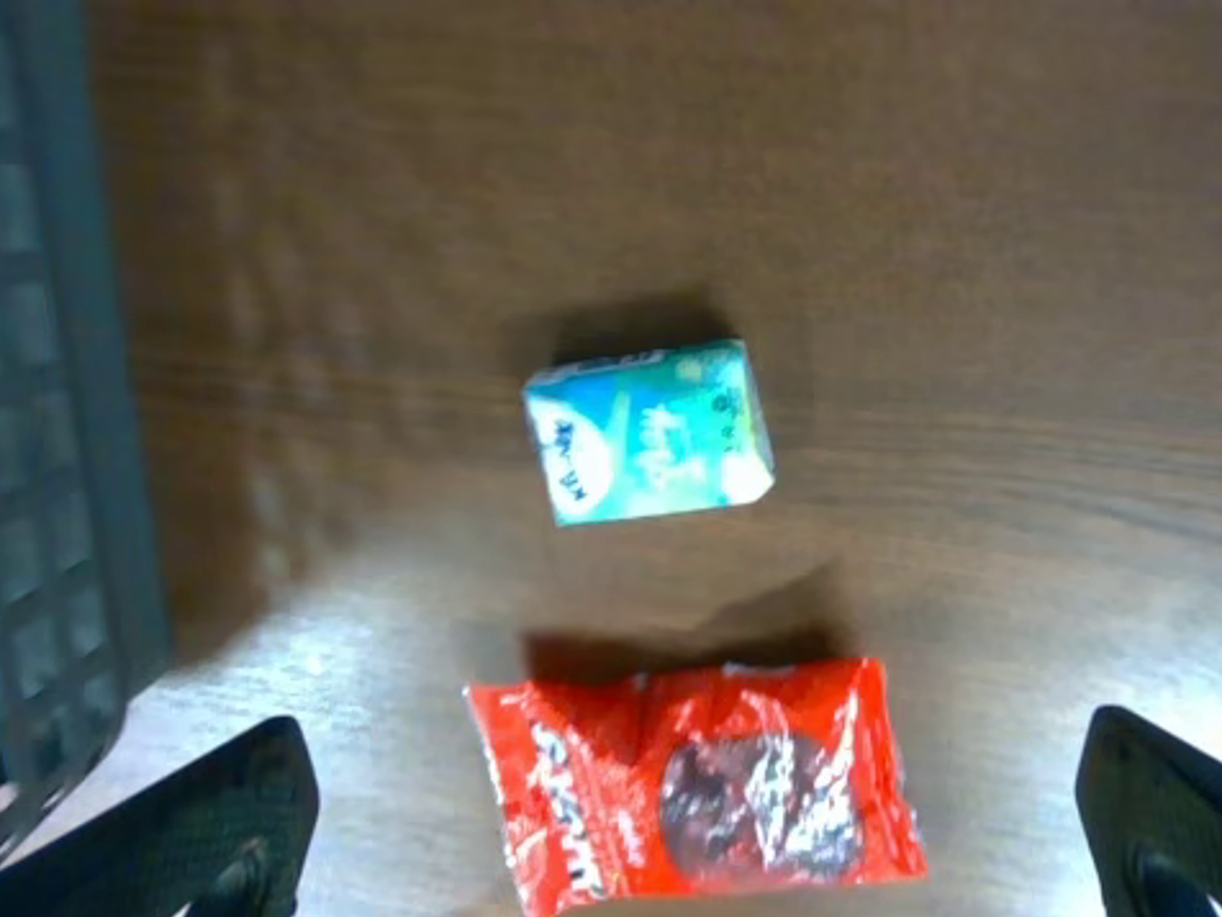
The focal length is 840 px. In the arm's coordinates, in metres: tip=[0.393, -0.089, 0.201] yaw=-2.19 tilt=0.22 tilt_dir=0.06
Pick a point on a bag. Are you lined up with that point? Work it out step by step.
Bag: at (697, 782)
Going straight down, the gripper lands at: (784, 395)
Gap right in the image ≈ -0.025 m
Gap up in the image ≈ -0.142 m
Image right, in the arm's axes = (cos(yaw), sin(yaw)) = (cos(-2.19), sin(-2.19)) = (-0.580, -0.814)
Image up, in the arm's axes = (-sin(yaw), cos(yaw)) = (0.814, -0.580)
Move = gap right × image right + gap up × image up = -0.025 × (-0.580, -0.814) + (-0.142) × (0.814, -0.580) = (-0.101, 0.103) m
Goal = tip + move = (0.393, -0.089) + (-0.101, 0.103) = (0.292, 0.014) m
Length of the move = √((-0.101)² + 0.103²) = 0.144 m
Lined up (within 0.02 m)? 0.144 ≥ 0.02, so no
